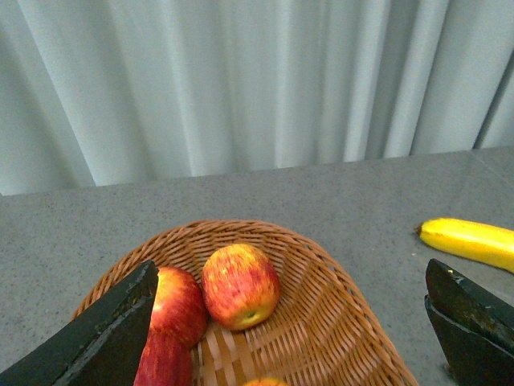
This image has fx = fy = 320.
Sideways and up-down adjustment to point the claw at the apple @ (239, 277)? left 0.023 metres / down 0.119 metres
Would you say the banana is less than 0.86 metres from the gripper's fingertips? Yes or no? yes
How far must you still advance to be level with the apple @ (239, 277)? approx. 0.117 metres
